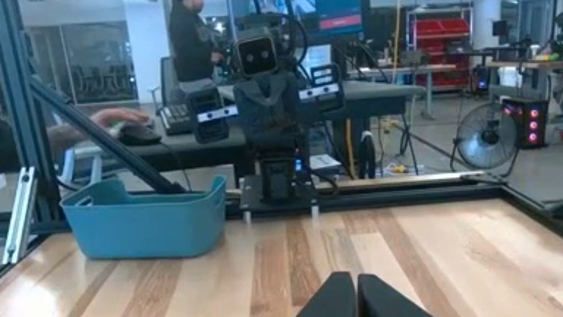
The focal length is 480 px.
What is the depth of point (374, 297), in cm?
9.3
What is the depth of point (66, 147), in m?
0.747
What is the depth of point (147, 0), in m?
4.123
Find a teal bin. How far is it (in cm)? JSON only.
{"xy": [128, 225], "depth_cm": 61.2}
